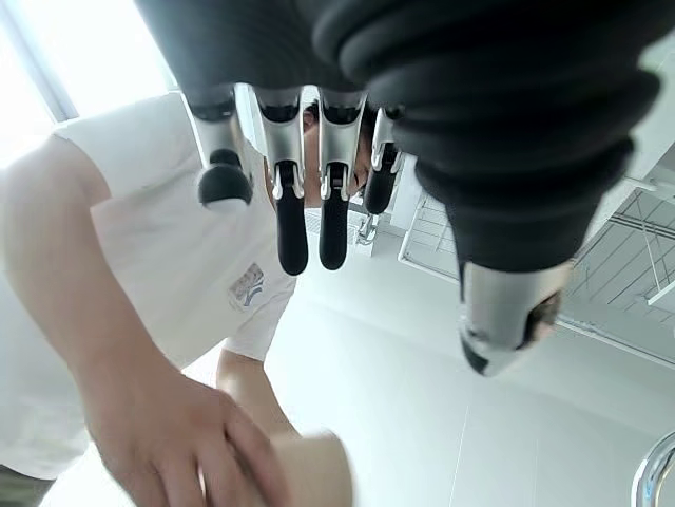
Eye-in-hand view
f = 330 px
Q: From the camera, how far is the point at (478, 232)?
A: 8.5 cm
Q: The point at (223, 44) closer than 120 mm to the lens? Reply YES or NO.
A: YES
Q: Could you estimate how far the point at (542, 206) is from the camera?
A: 8.1 cm
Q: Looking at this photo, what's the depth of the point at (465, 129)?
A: 7.2 cm
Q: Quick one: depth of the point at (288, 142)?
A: 15.8 cm
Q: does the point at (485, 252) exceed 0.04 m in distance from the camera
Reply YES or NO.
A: YES
